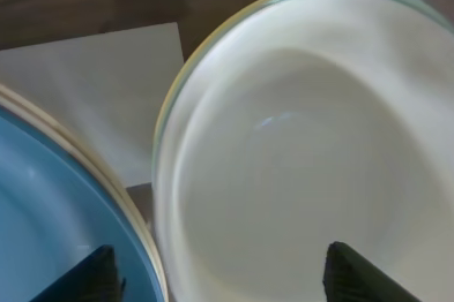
Question: How far do the fingertips need to slide left or right to match up with the white bowl at pixel (336, 136) (m)? Use a full sentence.
Answer: Measured left/right from the fingertips, the white bowl at pixel (336, 136) sits 0.051 m right.

Question: how far till the fingertips are even with the white bowl at pixel (336, 136)
Give it in m. Use a full sentence.
Answer: The fingertips would draw level with the white bowl at pixel (336, 136) after a forward move of 0.084 m.

